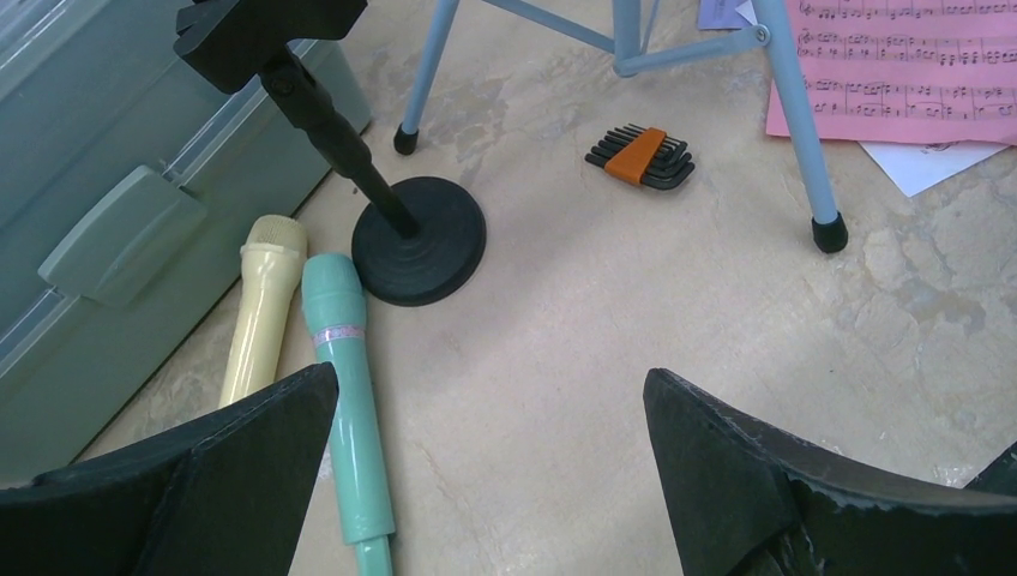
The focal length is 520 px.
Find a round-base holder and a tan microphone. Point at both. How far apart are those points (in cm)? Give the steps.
Round-base holder: pixel (414, 269), depth ≈ 39.0 cm
Tan microphone: pixel (274, 252), depth ≈ 39.2 cm
Gap in the image plane ≈ 10.8 cm
Depth gap = 39.2 - 39.0 = 0.2 cm
Straight-line distance = √(gap in the image plane² + depth gap²) = √(10.8² + 0.2²) = 10.8 cm
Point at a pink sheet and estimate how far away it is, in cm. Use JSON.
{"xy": [909, 60], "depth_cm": 38.0}
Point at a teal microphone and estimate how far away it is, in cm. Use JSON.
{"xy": [334, 291], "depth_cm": 37.2}
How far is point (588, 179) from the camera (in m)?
0.407
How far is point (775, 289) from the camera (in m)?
0.345
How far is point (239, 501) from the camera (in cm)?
9.4
